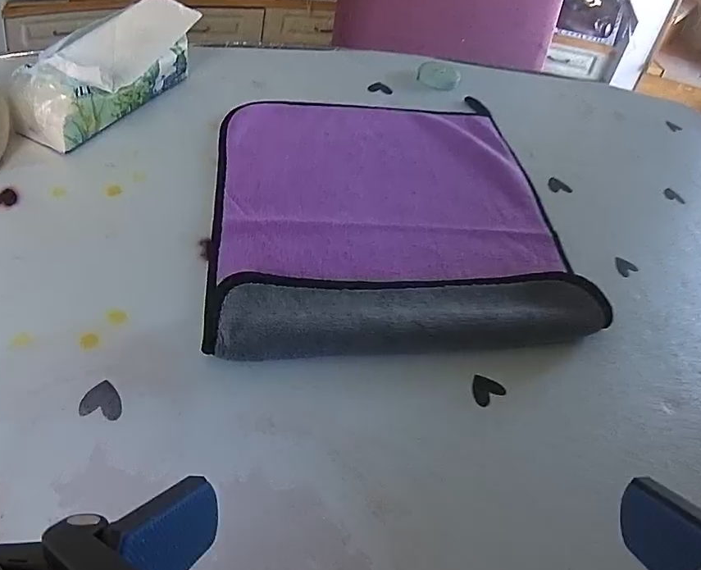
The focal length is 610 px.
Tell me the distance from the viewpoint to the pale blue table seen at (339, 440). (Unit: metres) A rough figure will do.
Maybe 0.37 metres.
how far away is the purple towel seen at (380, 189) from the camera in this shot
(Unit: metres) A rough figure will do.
Maybe 0.53 metres.
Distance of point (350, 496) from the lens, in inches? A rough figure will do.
Maybe 14 inches.
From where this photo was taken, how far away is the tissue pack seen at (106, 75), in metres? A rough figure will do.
Somewhere near 0.52 metres.
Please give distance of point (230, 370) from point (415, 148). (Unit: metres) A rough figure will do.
It's about 0.30 metres.
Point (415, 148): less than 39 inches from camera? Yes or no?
Yes
